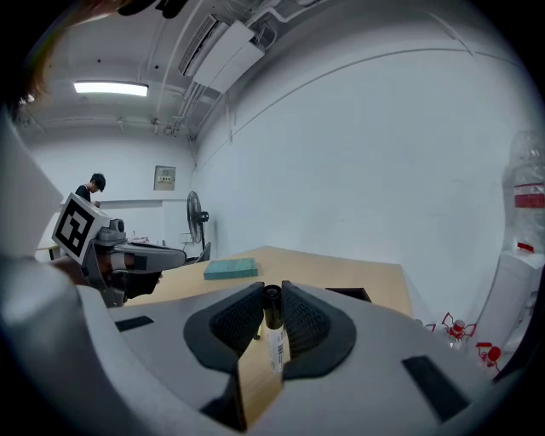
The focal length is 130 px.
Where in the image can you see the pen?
(272,340)

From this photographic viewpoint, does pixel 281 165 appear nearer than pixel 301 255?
No

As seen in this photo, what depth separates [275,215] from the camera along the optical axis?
3.496 feet

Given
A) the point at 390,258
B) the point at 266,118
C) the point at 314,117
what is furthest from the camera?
the point at 266,118

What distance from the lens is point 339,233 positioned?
0.726 metres

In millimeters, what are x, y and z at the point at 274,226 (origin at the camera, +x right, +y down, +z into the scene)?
(8, 74, 1081)

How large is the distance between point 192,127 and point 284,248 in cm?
316.8

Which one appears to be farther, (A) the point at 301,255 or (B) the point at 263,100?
(B) the point at 263,100

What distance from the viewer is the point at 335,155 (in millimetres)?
706

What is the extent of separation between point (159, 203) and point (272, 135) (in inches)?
106.30

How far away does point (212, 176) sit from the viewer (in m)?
1.950

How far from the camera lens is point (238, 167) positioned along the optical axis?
1422 millimetres

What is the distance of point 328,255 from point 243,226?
923 millimetres

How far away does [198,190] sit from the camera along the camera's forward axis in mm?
2486

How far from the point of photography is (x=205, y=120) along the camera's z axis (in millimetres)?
2038

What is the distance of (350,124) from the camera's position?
615 mm

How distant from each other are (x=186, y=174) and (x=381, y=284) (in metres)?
3.523

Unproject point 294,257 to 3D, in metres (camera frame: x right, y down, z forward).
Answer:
(0.131, 0.252, 0.798)
